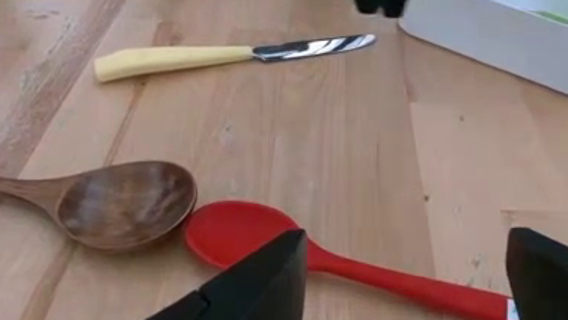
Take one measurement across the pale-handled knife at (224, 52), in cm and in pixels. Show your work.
Real size ≈ 21.4 cm
Opposite edges: (96, 67), (373, 35)
Apparent size = √((373 − 96)² + (67 − 35)²) = 279 px
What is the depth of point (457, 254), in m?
0.27
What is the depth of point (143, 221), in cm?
24.2
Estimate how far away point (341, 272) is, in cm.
24.5
